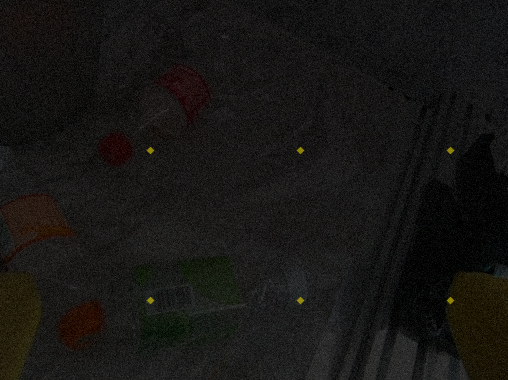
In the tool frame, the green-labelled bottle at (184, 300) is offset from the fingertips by 1.5 inches left, 5.9 inches down and 5.5 inches forward.
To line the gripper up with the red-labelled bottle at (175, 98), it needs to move 2.6 inches left.
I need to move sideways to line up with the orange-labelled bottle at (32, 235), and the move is 5.8 inches left.
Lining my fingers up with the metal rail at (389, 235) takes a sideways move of 6.3 inches right.
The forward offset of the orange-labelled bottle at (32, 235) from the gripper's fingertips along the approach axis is 6.3 inches.
